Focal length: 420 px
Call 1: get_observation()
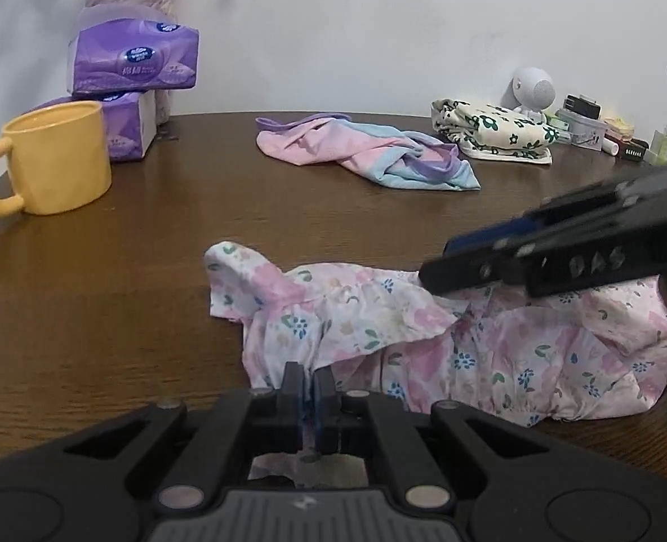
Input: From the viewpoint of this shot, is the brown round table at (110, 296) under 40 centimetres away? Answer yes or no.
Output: Yes.
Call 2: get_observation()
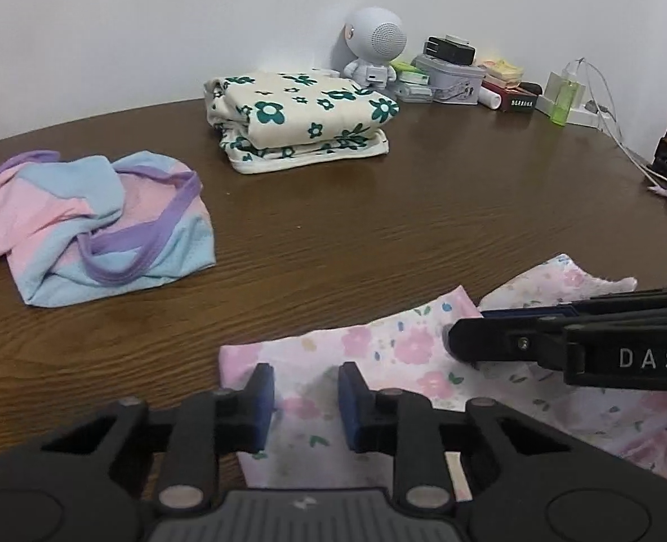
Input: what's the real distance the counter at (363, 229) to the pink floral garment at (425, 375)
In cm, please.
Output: About 14.1 centimetres.
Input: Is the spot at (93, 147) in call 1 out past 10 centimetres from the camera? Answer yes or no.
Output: Yes.
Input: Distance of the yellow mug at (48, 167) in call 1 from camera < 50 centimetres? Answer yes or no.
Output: Yes.
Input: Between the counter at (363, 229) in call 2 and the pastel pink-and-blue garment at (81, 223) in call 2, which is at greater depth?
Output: The counter.
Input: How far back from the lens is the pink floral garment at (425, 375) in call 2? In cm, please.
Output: About 17.8 centimetres.
